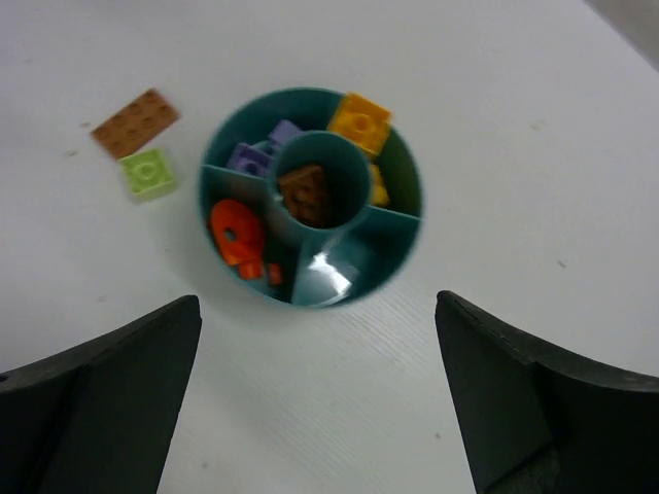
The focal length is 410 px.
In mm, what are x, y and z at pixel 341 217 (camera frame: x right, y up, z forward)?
(7, 23, 294)

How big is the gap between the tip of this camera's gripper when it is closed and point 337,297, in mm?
197

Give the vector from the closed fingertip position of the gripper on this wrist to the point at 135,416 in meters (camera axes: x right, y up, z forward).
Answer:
(-0.043, -0.022, -0.049)

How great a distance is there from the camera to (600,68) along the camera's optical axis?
1.489ft

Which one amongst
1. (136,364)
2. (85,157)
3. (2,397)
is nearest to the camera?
(2,397)

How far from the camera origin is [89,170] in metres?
0.326

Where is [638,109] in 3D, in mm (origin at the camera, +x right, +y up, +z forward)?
(348, 159, 455)

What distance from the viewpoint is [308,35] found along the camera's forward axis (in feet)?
1.265

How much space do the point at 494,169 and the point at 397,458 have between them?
28.3 cm

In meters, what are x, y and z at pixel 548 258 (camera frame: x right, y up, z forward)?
(0.213, -0.009, 0.398)

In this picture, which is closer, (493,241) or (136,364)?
(136,364)

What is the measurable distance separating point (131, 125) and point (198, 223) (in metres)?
0.097

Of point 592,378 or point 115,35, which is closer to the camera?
point 592,378

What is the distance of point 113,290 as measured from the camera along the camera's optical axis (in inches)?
12.39

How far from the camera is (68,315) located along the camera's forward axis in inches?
12.02

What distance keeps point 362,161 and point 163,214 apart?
18.0 centimetres

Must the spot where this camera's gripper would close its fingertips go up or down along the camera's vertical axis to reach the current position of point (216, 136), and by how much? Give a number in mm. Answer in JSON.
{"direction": "up", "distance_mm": 91}

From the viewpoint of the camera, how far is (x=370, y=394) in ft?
1.119

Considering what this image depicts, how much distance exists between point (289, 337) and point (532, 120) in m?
0.332

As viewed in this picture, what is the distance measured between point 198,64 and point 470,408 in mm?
359

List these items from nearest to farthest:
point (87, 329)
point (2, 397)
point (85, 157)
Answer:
1. point (2, 397)
2. point (87, 329)
3. point (85, 157)

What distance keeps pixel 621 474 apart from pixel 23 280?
36.8cm

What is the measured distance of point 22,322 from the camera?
0.979ft

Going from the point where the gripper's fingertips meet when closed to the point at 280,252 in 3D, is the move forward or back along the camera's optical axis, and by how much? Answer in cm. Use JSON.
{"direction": "forward", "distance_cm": 16.0}

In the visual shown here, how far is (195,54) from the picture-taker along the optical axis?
0.360 meters

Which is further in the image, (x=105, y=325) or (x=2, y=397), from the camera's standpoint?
(x=105, y=325)

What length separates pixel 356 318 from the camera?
350mm
